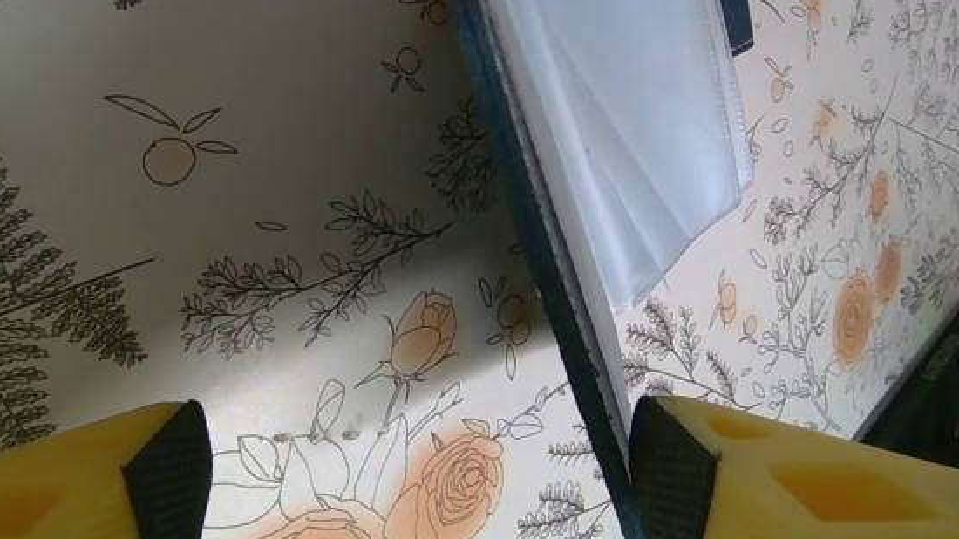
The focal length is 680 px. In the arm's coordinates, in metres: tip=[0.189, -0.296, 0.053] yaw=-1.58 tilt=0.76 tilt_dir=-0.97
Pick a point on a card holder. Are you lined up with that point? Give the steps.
Card holder: at (612, 110)
Spot straight below the gripper: (284, 361)
Gap right in the picture ~ 0.082 m
Gap up in the picture ~ 0.047 m
Picture right, in the arm's axes = (cos(yaw), sin(yaw)) = (cos(-1.58), sin(-1.58)) = (-0.009, -1.000)
Picture up, in the arm's axes = (-sin(yaw), cos(yaw)) = (1.000, -0.009)
Move = gap right * picture right + gap up * picture up = 0.082 * (-0.009, -1.000) + 0.047 * (1.000, -0.009) = (0.046, -0.082) m
Target = tip + move = (0.189, -0.296) + (0.046, -0.082) = (0.235, -0.378) m
Length of the move = sqrt(0.046**2 + (-0.082)**2) = 0.094 m
Lined up (within 0.02 m)? 0.094 >= 0.02, so no
